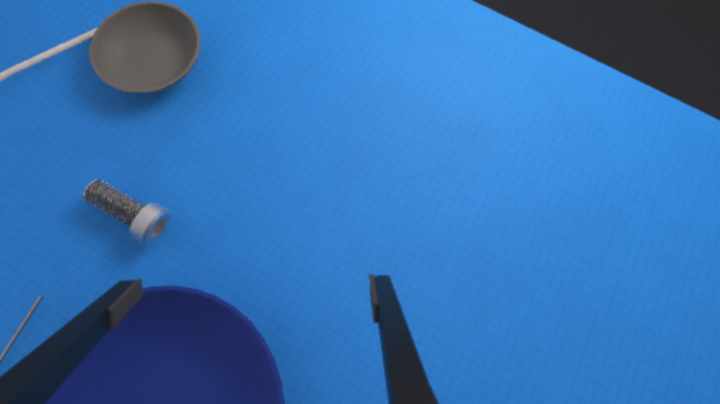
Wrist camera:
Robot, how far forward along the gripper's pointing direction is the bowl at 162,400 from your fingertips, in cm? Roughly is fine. 15 cm
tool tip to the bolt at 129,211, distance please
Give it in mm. 247 mm
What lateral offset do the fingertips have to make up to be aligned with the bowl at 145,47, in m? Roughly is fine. 0.16 m to the left
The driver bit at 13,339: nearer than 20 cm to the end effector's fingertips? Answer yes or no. no
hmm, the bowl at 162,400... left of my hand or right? left
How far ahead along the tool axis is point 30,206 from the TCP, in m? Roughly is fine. 0.22 m
